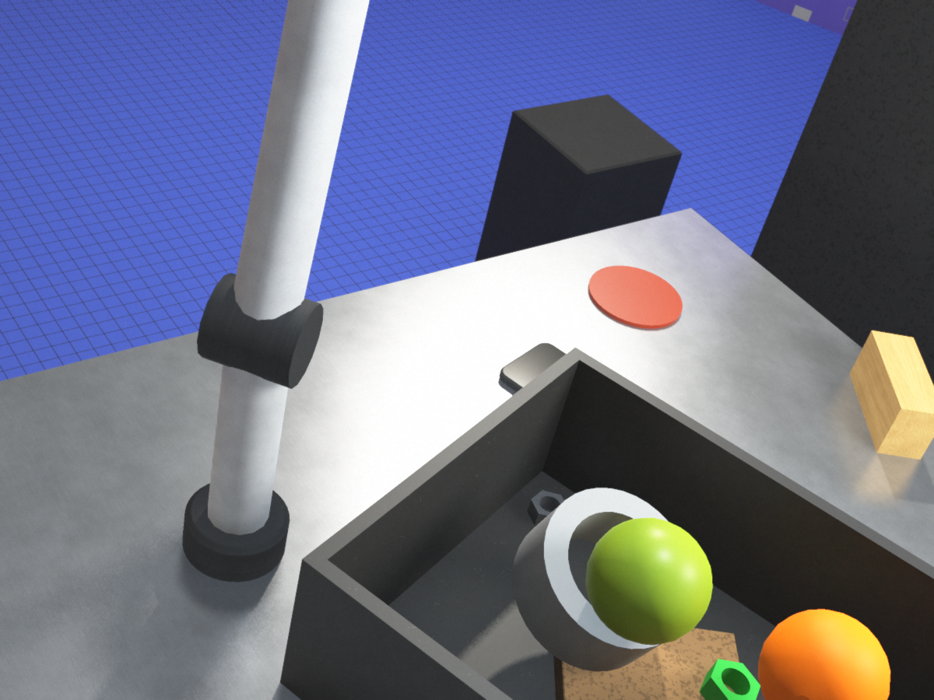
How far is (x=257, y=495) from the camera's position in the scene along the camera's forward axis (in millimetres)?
840

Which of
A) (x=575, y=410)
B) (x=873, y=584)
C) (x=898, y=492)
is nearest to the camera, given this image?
(x=873, y=584)

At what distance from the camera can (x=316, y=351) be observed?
3.526 feet

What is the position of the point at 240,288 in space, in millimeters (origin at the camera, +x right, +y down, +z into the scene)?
(-133, -36, 748)

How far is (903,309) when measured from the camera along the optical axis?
138.8 centimetres

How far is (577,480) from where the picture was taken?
99.4 cm

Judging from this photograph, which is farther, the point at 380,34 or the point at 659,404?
the point at 380,34

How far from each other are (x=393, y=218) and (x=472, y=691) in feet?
6.791

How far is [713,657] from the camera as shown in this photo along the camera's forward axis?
871 mm

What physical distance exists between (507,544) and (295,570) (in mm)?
159

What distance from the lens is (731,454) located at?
2.932 feet

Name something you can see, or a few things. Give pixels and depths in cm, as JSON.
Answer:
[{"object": "block", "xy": [895, 394], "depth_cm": 110.4}, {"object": "coaster", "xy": [635, 296], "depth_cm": 122.5}]

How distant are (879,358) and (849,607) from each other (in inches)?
12.83

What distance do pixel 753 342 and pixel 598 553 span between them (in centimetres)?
49.3

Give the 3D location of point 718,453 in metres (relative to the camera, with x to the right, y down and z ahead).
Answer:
(0.177, 0.073, 0.900)

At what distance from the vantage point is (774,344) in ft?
3.991

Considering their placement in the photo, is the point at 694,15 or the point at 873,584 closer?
the point at 873,584

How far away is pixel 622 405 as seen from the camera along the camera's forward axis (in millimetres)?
935
